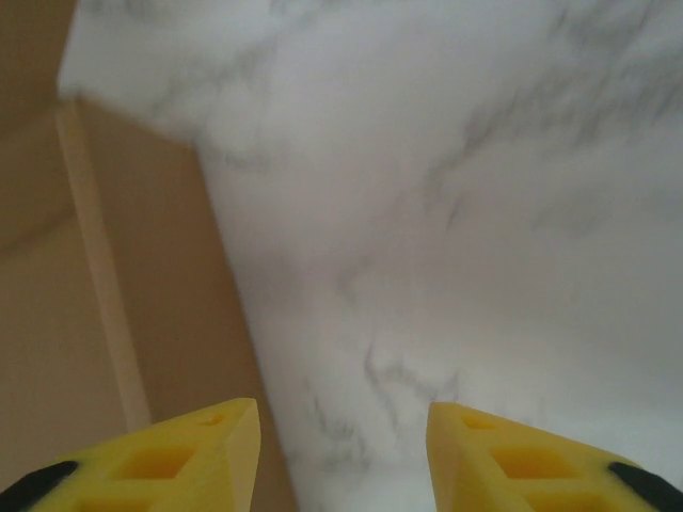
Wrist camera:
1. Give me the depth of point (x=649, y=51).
approximately 111 millimeters
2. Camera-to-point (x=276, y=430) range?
approximately 149 millimeters
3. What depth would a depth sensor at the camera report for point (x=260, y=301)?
approximately 152 millimeters
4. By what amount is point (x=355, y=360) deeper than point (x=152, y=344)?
approximately 28 millimeters
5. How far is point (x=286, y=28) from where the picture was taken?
approximately 151 millimeters
